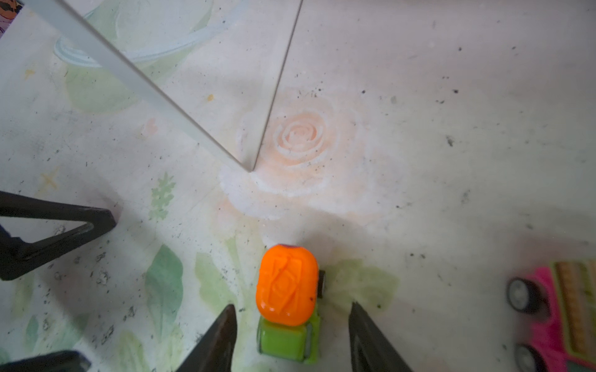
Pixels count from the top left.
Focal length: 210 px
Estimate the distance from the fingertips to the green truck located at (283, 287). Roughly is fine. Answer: 2 cm.
